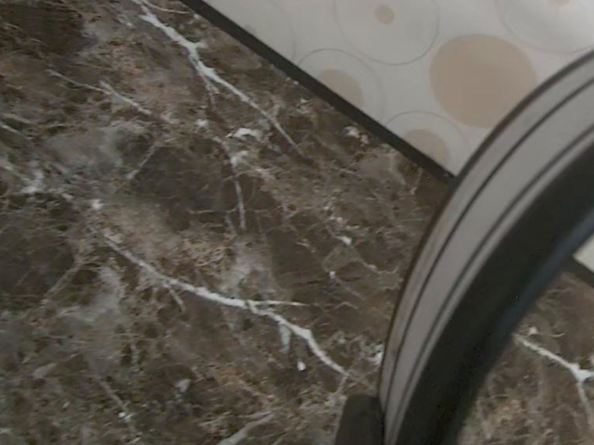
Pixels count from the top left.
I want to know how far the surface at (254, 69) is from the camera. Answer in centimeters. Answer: 51.3 cm
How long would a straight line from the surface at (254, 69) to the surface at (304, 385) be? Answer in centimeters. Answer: 27.1 cm
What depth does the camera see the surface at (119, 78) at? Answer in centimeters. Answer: 46.9 cm
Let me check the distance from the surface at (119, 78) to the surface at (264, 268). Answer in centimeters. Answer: 19.6 cm
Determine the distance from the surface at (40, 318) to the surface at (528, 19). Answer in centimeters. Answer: 41.3 cm
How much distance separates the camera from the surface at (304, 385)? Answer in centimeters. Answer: 42.0 cm
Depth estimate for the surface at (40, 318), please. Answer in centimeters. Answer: 39.0 cm
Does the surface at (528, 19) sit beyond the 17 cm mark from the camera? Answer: yes
